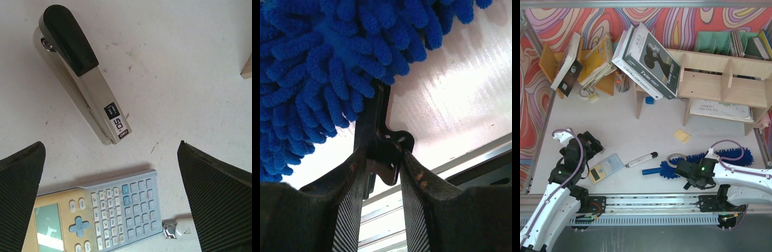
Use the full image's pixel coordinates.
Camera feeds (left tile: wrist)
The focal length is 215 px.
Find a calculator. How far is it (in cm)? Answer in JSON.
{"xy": [102, 213], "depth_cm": 23.4}
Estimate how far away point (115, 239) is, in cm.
23.8
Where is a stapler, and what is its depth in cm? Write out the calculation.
Position in the image: (80, 78)
Edge pixels: (43, 13), (120, 141)
Size in pixels = sqrt((120 - 43)**2 + (141 - 13)**2) = 149 px
Real size ~ 14.0 cm
Depth = focal length * real size / size in pixels = 215 * 14.0 / 149 = 20.2 cm
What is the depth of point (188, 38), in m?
0.315
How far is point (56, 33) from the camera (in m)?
0.186
